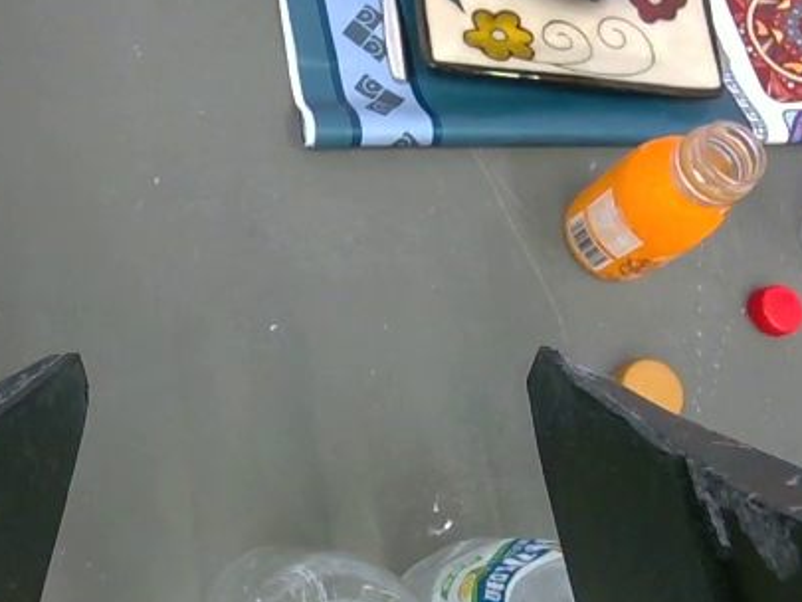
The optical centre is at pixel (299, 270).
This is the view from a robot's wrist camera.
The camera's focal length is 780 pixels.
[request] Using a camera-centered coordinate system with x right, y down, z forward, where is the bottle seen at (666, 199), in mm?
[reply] (189, -37, 396)
